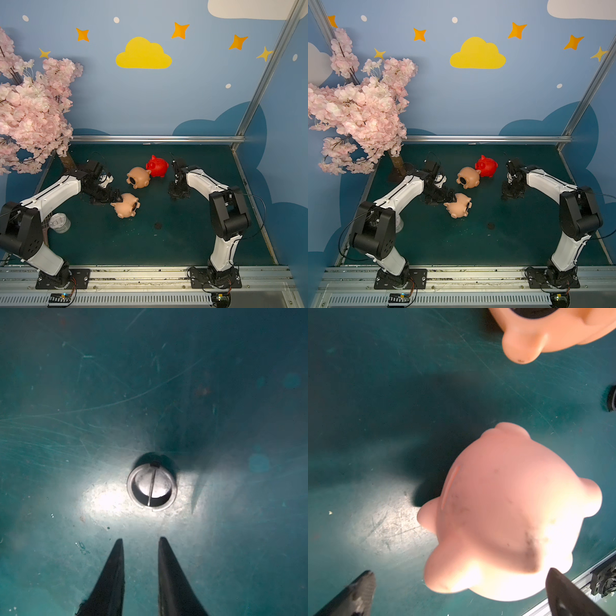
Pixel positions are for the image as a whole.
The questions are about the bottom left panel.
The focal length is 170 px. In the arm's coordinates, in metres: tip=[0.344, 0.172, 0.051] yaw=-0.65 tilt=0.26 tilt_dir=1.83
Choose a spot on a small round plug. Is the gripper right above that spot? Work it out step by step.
Small round plug: at (152, 482)
Going straight down, the gripper lands at: (148, 509)
Error right in the image ≈ 0.002 m
Error up in the image ≈ 0.020 m
Image right, in the arm's axes = (cos(yaw), sin(yaw)) = (cos(-0.65), sin(-0.65)) = (0.796, -0.605)
Image up, in the arm's axes = (-sin(yaw), cos(yaw)) = (0.605, 0.796)
Move = error right · image right + error up · image up = 0.002 · (0.796, -0.605) + 0.020 · (0.605, 0.796) = (0.014, 0.015) m
Target = tip + move = (0.344, 0.172) + (0.014, 0.015) = (0.358, 0.187) m
Distance to move = √(0.014² + 0.015²) = 0.021 m
Lined up (within 0.02 m)? 0.021 ≥ 0.02, so no
